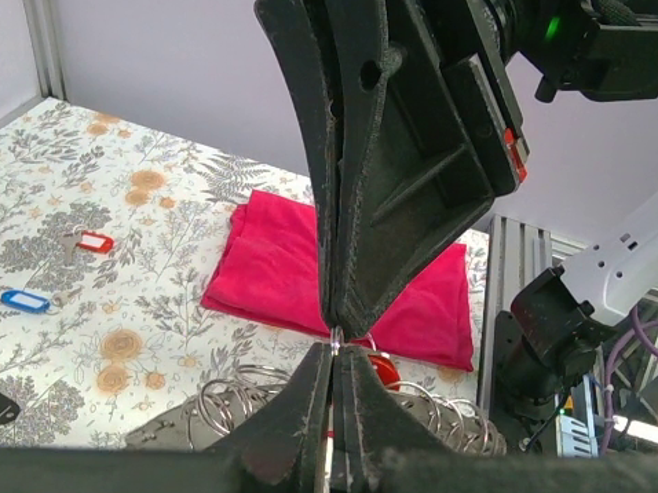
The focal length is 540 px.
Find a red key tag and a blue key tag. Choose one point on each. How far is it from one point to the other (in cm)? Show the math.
Red key tag: pixel (94, 241), depth ≈ 62.5 cm
Blue key tag: pixel (32, 303), depth ≈ 54.6 cm
Gap in the image plane ≈ 7.6 cm
Depth gap = 62.5 - 54.6 = 7.9 cm
Total distance = √(gap in the image plane² + depth gap²) = √(7.6² + 7.9²) = 11.0 cm
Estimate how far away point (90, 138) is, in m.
0.765
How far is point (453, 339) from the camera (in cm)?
61.2
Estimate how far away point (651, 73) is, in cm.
26.0
